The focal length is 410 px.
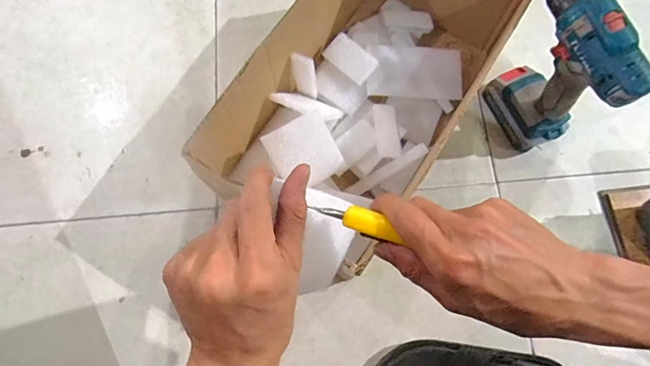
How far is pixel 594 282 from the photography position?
0.237 meters

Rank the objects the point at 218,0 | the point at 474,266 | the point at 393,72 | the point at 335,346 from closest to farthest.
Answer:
the point at 474,266, the point at 335,346, the point at 393,72, the point at 218,0

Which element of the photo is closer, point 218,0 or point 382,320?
point 382,320

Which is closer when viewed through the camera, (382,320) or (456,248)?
(456,248)

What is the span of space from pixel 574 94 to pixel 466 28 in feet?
0.605

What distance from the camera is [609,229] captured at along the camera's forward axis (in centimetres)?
56.1

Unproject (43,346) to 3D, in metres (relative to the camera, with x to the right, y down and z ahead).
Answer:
(-0.367, 0.213, 0.539)

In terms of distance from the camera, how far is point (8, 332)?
542 millimetres

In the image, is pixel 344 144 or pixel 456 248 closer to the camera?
pixel 456 248

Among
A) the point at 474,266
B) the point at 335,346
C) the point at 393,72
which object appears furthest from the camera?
the point at 393,72

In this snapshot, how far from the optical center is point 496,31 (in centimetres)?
57.3

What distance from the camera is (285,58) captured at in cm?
52.9

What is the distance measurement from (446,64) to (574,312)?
43.0cm

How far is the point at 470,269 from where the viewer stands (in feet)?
0.762

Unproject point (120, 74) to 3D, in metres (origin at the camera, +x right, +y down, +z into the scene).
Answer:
(-0.320, -0.170, 0.649)

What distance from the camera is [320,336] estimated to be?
537 mm

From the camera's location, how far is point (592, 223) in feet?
1.865

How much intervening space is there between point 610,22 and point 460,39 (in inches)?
9.32

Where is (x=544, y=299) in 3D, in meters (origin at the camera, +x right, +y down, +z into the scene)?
(0.124, 0.066, 0.233)

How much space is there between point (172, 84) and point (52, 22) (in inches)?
9.36

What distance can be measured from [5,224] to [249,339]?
0.546 metres

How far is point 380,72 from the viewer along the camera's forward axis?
582 millimetres

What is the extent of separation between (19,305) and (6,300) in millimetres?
20
